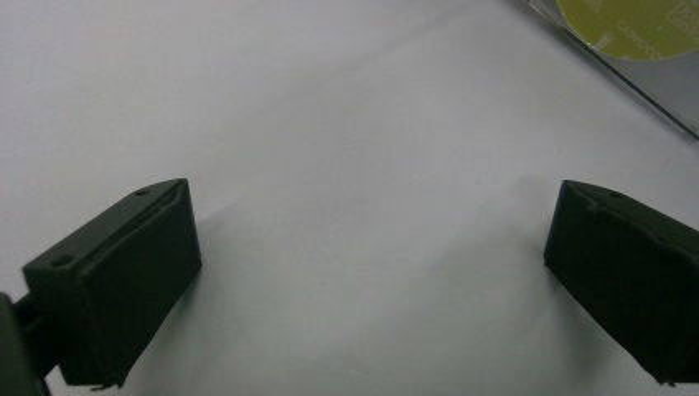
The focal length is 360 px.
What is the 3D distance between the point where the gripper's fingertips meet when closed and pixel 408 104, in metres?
0.040

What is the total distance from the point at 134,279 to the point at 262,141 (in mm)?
60

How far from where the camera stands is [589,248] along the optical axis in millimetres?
71

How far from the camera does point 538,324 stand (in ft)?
0.302

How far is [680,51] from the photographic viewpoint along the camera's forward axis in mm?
101

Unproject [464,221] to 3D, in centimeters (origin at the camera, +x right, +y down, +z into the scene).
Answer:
(3.3, 0.7, 10.3)

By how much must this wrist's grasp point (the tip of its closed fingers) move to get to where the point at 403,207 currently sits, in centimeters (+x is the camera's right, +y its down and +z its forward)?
(0.6, -0.5, -0.9)

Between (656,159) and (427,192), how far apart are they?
0.240 feet

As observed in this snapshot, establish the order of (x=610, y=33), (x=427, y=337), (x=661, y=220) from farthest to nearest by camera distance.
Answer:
(x=610, y=33)
(x=427, y=337)
(x=661, y=220)

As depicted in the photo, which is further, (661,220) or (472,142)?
(472,142)

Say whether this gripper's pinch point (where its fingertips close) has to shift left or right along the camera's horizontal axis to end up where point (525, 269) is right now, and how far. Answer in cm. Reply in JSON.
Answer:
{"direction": "right", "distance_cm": 3.8}

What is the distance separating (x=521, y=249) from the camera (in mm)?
99

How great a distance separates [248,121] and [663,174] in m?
0.130

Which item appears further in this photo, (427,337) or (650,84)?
(650,84)

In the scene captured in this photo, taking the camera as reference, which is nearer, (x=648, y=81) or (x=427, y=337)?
(x=427, y=337)

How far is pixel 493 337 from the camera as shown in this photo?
9.1 cm

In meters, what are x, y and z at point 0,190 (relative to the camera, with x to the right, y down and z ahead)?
(-0.104, -0.002, 0.106)

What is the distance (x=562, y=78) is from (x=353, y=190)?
0.084 meters

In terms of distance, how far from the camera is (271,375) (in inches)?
3.44

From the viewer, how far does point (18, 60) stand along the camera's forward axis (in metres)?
0.125

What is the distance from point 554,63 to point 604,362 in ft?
0.319

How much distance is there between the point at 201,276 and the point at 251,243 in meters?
0.016

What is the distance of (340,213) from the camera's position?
10.4 cm

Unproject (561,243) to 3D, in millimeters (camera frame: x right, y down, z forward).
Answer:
(48, 10, 80)

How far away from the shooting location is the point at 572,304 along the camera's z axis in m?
0.092

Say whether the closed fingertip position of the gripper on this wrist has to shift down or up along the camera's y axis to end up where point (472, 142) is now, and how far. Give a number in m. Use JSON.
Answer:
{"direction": "up", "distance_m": 0.025}

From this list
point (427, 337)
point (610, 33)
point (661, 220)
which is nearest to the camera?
point (661, 220)
